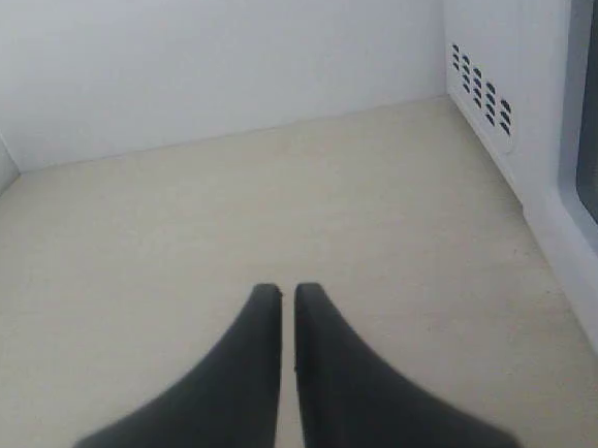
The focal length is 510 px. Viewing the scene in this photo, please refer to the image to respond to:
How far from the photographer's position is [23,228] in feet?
1.955

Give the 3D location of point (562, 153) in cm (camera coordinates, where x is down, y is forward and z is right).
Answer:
(-4.7, 34.3, 17.5)

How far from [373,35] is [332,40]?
1.94 inches

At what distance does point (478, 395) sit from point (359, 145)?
1.142 feet

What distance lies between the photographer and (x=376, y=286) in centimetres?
39.7

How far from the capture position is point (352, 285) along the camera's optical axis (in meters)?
0.403

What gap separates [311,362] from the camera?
8.1 cm

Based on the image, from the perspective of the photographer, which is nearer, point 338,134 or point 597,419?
point 597,419

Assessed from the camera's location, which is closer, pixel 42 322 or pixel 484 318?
pixel 484 318

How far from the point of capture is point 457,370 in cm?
32.2

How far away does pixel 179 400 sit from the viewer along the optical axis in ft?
0.227

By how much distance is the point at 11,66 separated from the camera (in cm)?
63.5

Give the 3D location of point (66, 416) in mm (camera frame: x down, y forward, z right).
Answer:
(132, 354, -159)

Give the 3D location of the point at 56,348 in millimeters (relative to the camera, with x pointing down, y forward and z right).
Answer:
(100, 414, -196)

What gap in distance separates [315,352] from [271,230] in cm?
40.7

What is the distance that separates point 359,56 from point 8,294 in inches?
18.26

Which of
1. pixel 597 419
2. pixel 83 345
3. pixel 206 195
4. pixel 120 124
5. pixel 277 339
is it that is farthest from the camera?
pixel 120 124

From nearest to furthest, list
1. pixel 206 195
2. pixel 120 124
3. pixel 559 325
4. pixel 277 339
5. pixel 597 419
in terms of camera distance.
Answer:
pixel 277 339 → pixel 597 419 → pixel 559 325 → pixel 206 195 → pixel 120 124

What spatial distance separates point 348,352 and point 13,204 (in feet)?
2.255

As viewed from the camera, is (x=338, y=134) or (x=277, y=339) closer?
(x=277, y=339)

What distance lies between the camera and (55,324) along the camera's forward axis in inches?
17.28

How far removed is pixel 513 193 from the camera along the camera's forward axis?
45.9cm

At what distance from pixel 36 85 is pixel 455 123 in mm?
527
